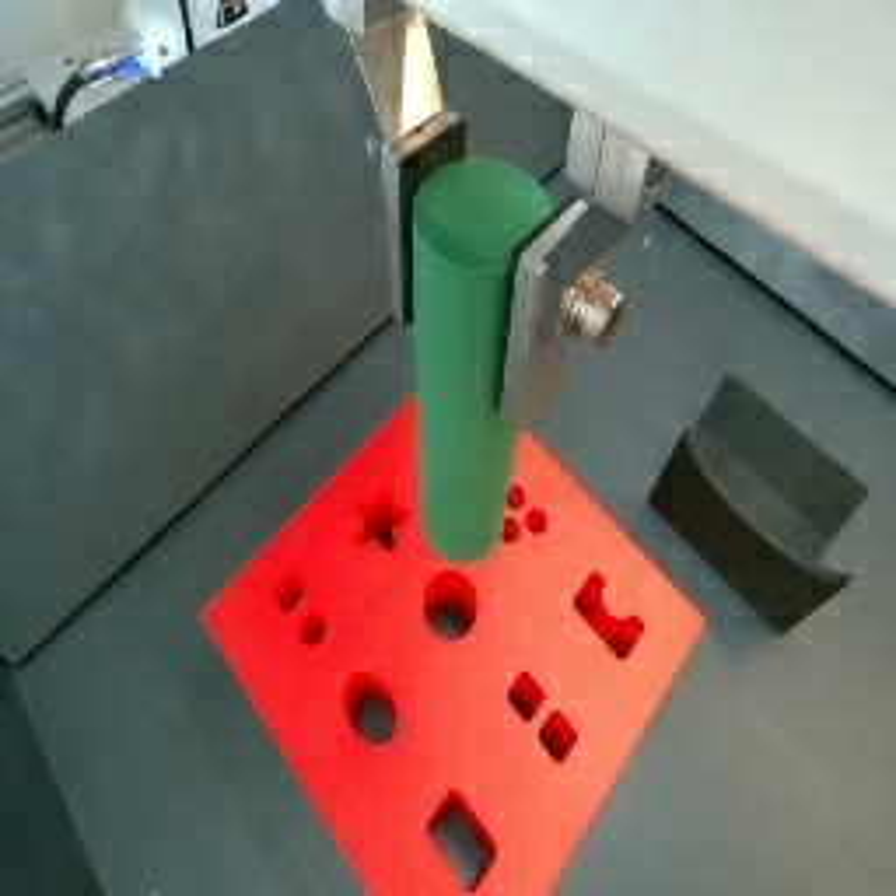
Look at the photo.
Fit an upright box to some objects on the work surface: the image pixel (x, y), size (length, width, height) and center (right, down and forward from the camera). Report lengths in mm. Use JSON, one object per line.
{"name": "black curved block", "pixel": [743, 488], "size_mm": [119, 110, 64], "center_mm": [236, 23, 413]}

